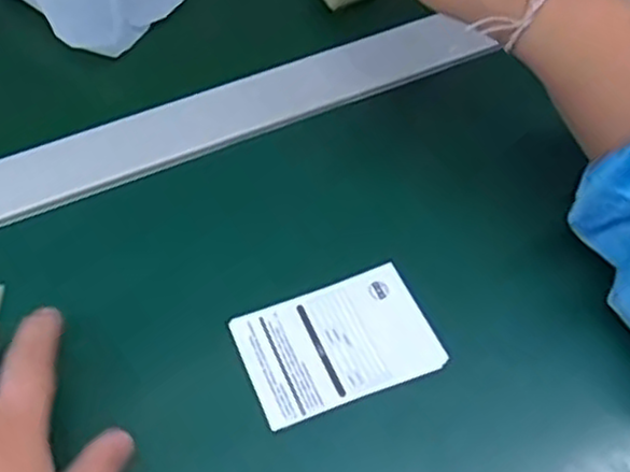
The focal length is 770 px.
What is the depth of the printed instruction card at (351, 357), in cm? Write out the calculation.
Edge pixels: (249, 380), (424, 314)
Actual size: about 8.8 cm
Size in the image = sqrt((424 - 249)^2 + (380 - 314)^2) = 187 px
Distance = focal length * actual size / size in the image = 770 * 8.8 / 187 = 36.2 cm
